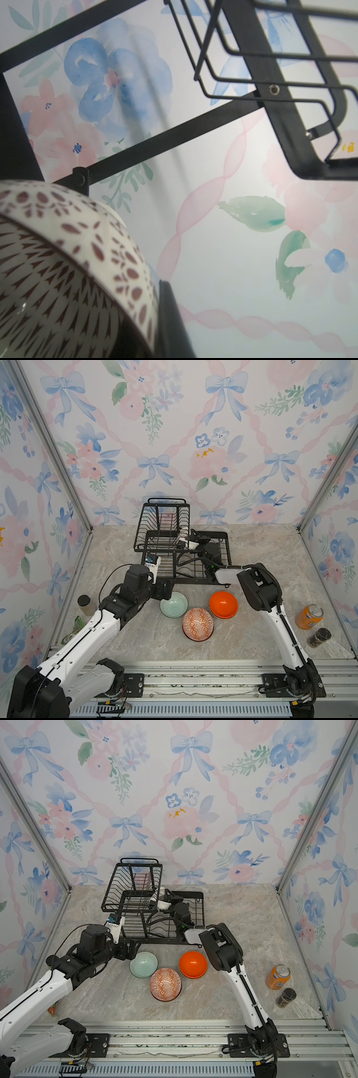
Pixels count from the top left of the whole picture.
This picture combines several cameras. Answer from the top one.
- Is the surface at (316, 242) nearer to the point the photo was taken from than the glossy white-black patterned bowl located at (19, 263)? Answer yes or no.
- No.
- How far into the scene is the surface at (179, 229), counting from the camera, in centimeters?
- 28.0 centimeters, roughly.
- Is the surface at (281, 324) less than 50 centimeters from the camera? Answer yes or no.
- Yes.
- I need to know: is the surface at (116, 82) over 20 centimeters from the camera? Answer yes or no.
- Yes.
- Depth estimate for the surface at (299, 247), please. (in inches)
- It's roughly 11.7 inches from the lens.
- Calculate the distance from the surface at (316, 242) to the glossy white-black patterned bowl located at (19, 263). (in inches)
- About 13.4 inches, straight-line.
